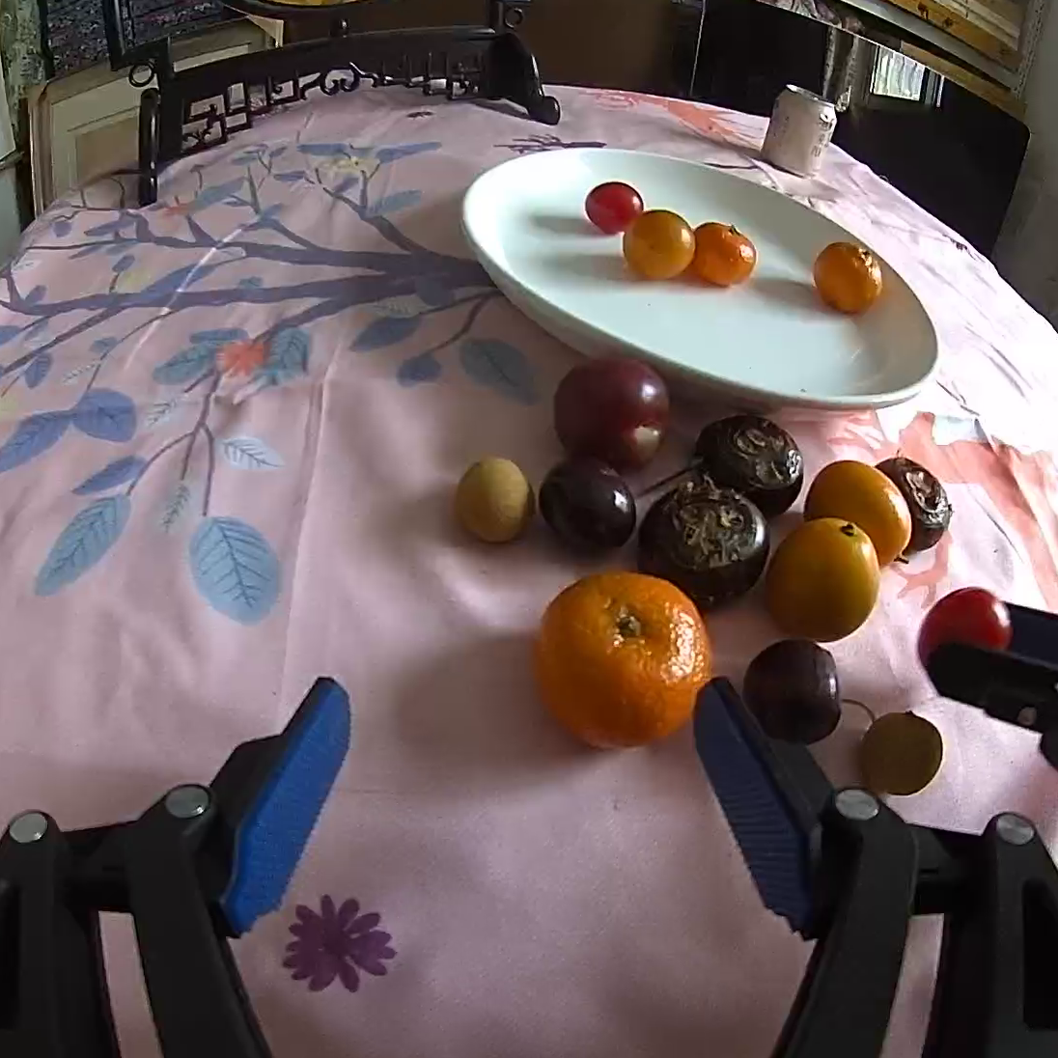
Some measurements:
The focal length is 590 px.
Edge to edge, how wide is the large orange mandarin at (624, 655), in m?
0.042 m.

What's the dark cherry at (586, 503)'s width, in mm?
30 mm.

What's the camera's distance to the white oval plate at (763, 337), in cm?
25.9 cm.

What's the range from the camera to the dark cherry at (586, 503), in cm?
17.1 cm.

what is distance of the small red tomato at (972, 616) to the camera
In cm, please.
13.5 cm.

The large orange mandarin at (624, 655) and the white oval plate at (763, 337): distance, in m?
0.201 m.

